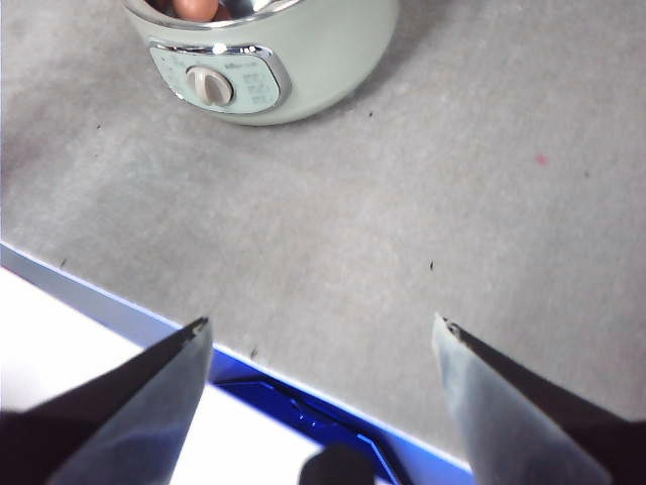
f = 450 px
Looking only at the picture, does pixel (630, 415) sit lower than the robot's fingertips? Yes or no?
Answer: yes
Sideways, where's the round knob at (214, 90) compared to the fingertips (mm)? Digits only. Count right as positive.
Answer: -93
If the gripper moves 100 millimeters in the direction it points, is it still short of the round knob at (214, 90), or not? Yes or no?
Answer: yes
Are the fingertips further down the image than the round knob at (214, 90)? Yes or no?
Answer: yes
